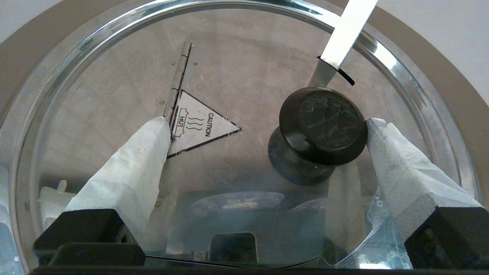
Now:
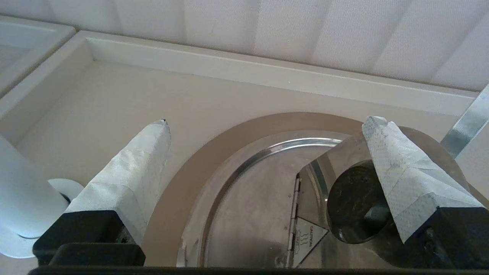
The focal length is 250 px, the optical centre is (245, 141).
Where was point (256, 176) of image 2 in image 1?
[129, 43]
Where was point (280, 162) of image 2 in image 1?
[165, 25]
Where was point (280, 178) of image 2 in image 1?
[163, 44]
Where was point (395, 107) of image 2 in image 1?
out of view
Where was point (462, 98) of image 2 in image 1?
out of view
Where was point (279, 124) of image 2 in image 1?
out of view
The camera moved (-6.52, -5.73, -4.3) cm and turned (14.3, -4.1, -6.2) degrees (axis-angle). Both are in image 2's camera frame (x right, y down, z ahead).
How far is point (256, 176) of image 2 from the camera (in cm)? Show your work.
Same point in image 1: (129, 43)
Lens distortion: small
With the camera's turn undone = (129, 43) rotated by (-14.3, 4.1, 6.2) degrees = (164, 102)
Parallax in x = 164 - 256 = -92 px
Pixels from centre = 164 - 245 = -81 px
Depth = (focal length × move right - pixels from centre × move ahead) / parallax = (250 × (-6.52) - (-81) × (-4.3)) / (-92) = (-1630 - 348.3) / (-92) = -1978.3 / (-92) = 21.5 cm
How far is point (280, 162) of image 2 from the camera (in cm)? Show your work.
Same point in image 1: (165, 25)
Lens distortion: small
With the camera's turn undone = (165, 25) rotated by (-14.3, 4.1, 6.2) degrees = (198, 89)
Parallax in x = 198 - 280 = -82 px
Pixels from centre = 198 - 245 = -47 px
Depth = (focal length × move right - pixels from centre × move ahead) / parallax = (250 × (-6.52) - (-47) × (-4.3)) / (-82) = (-1630 - 202.1) / (-82) = -1832.1 / (-82) = 22.3 cm
